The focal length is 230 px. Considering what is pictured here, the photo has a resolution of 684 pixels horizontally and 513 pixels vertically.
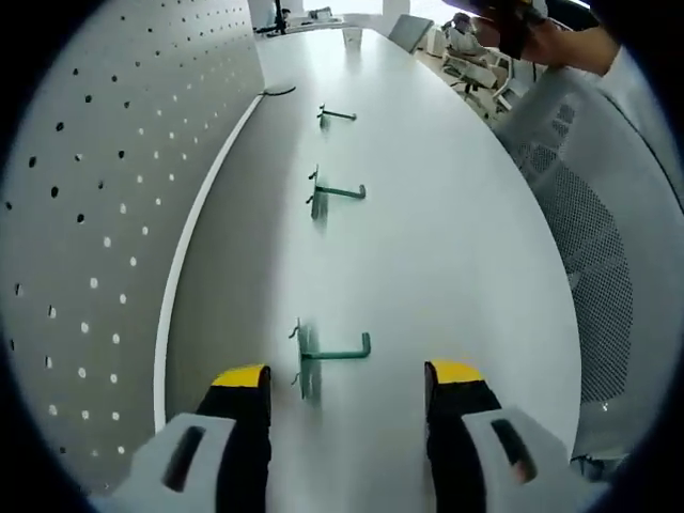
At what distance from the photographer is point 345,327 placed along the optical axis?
132mm

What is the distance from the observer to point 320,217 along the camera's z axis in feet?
0.553

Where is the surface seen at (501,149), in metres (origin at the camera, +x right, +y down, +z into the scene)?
(0.207, -0.149, 0.219)

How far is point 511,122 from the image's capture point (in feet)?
0.670

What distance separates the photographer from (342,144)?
210 mm

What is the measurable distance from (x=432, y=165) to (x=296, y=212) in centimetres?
13.7

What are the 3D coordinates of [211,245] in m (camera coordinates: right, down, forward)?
(-0.109, -0.013, 0.160)

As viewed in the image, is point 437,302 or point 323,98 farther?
point 323,98

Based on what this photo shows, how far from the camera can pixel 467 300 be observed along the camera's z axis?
0.448 ft

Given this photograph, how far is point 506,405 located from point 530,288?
0.310 ft

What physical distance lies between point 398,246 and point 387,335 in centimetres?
6.2

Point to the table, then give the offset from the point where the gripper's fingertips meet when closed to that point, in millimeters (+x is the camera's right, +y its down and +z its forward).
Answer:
(449,235), offset (82, -70, 35)

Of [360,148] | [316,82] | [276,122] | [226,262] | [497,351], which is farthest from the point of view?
[316,82]

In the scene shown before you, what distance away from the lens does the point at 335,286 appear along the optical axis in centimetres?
14.4

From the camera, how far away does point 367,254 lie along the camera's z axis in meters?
0.154

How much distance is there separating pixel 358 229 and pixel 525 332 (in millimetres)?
152

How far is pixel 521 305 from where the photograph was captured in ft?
0.434

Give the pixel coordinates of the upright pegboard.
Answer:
(96, 203)

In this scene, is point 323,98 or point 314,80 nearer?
point 323,98
